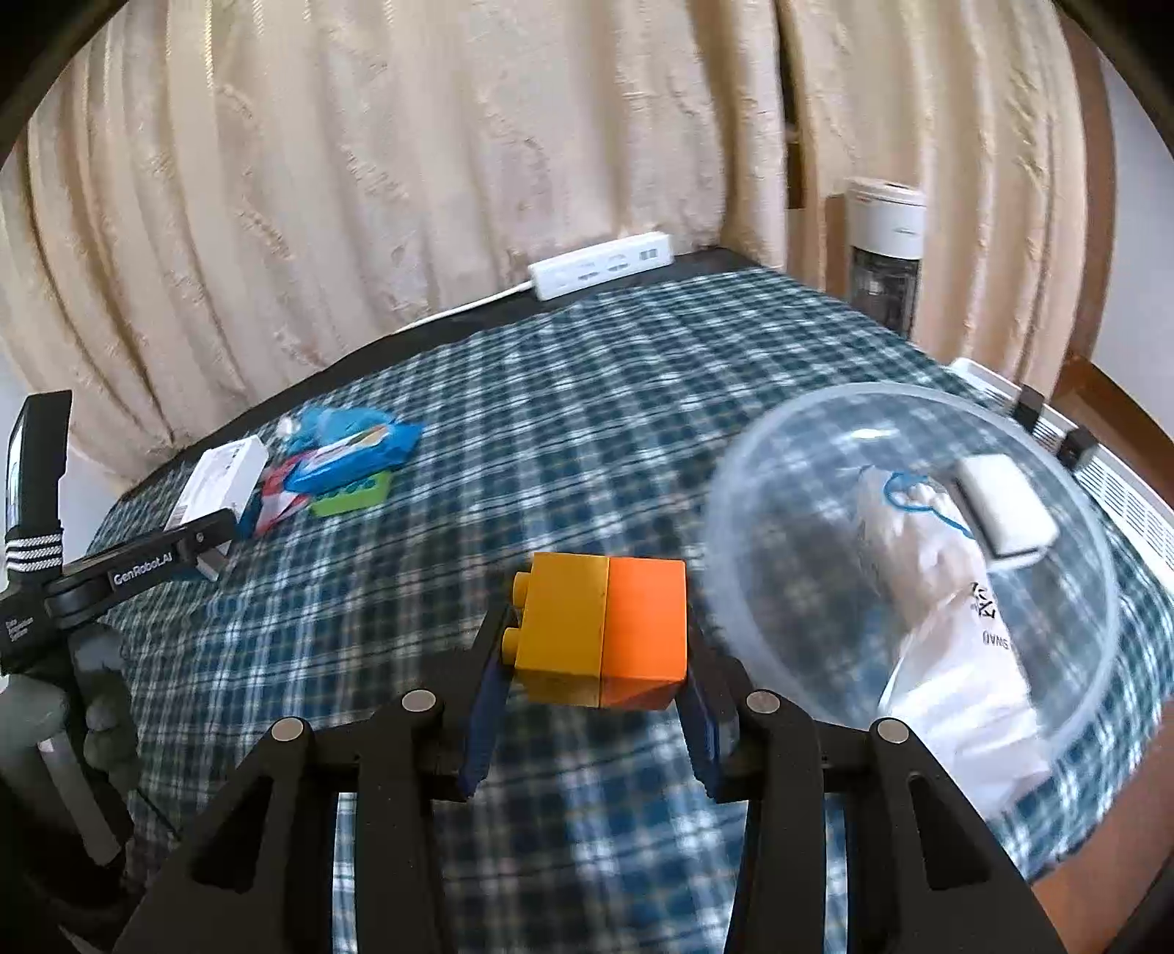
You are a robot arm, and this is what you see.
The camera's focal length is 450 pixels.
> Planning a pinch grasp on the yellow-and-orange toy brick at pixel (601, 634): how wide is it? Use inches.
around 1.5 in
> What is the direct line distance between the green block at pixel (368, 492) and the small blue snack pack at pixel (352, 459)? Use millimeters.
around 26 mm
